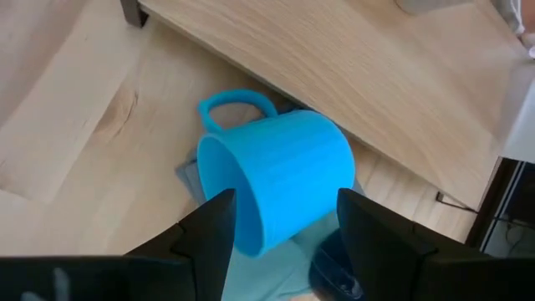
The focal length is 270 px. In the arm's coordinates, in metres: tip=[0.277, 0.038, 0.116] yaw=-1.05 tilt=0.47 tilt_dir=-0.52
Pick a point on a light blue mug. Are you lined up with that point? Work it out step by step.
Light blue mug: at (279, 158)
Spot straight below the gripper: (254, 178)
Offset right in the image: about 0.019 m
Offset up in the image: about 0.009 m
Image right, in the arm's axes = (cos(yaw), sin(yaw)) = (cos(-1.05), sin(-1.05)) = (0.498, -0.867)
Image up, in the arm's axes = (-sin(yaw), cos(yaw)) = (0.867, 0.498)
Move = offset right * image right + offset up * image up = 0.019 * (0.498, -0.867) + 0.009 * (0.867, 0.498) = (0.017, -0.012) m
New position = tip + move = (0.277, 0.038) + (0.017, -0.012) = (0.294, 0.026) m
Length of the move = sqrt(0.017^2 + (-0.012)^2) = 0.021 m
Lined up (within 0.02 m)? 0.021 >= 0.02, so no
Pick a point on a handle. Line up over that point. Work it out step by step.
Handle: at (242, 95)
Spot straight below the gripper: (254, 178)
Offset right in the image: about 0.024 m (as if seen from straight overhead; perspective puts the point's pixel left of the landing spot)
Offset up in the image: about 0.051 m
Image right, in the arm's axes = (cos(yaw), sin(yaw)) = (cos(-1.05), sin(-1.05)) = (0.498, -0.867)
Image up, in the arm's axes = (-sin(yaw), cos(yaw)) = (0.867, 0.498)
Move = offset right * image right + offset up * image up = 0.024 * (0.498, -0.867) + 0.051 * (0.867, 0.498) = (0.056, 0.005) m
New position = tip + move = (0.277, 0.038) + (0.056, 0.005) = (0.333, 0.043) m
Length of the move = sqrt(0.056^2 + 0.005^2) = 0.056 m
Lined up already (within 0.02 m)? 0.056 >= 0.02, so no
